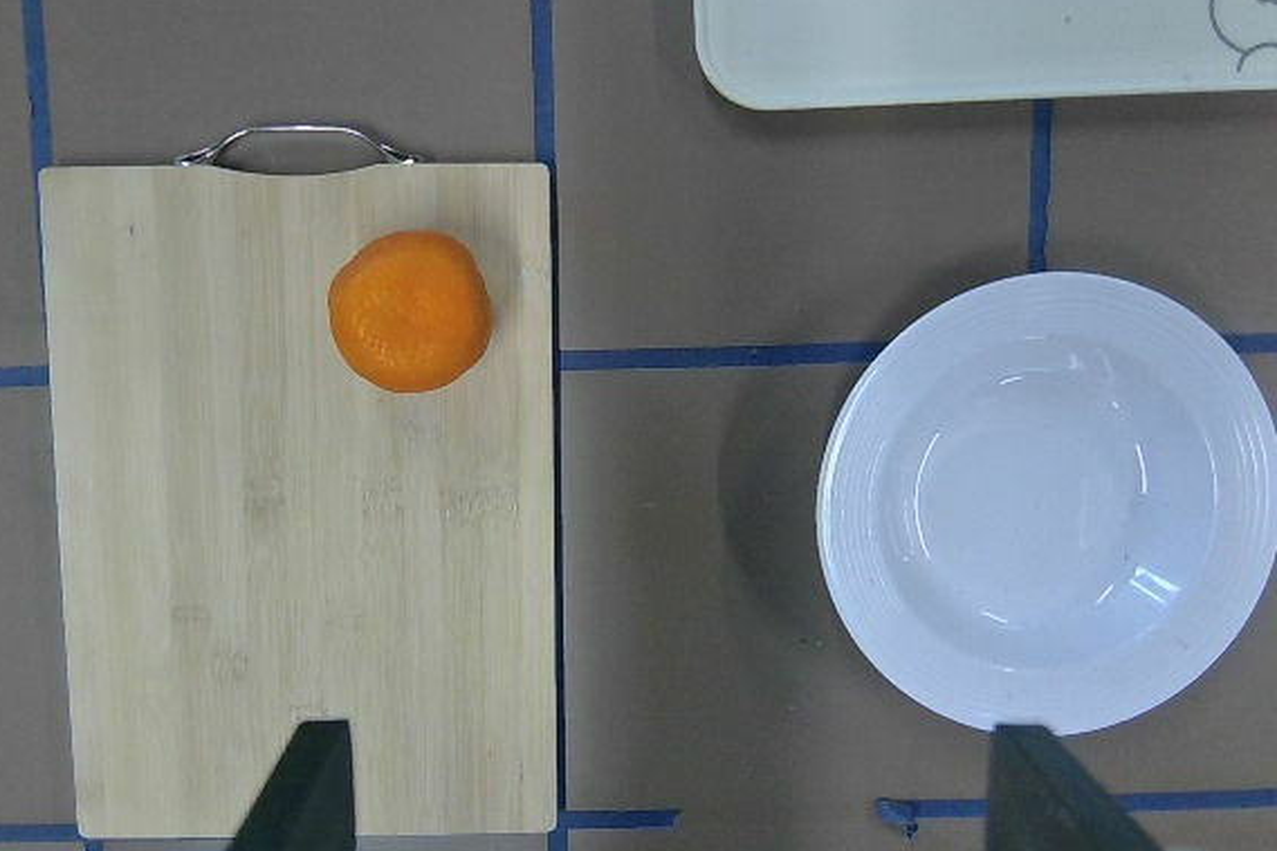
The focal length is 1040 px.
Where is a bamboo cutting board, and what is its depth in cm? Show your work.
Location: (301, 515)
Opposite edges: (59, 503), (553, 495)
Size in the image = √((553 - 59)² + (503 - 495)²) = 494 px
True size ≈ 24.0 cm
Distance from the camera = focal length · true size / size in the image = 1040 · 24.0 / 494 = 50.5 cm
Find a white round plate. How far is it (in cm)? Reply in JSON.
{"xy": [1046, 501], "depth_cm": 51.8}
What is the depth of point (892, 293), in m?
0.51
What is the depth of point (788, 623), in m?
0.53
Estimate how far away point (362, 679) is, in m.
0.52
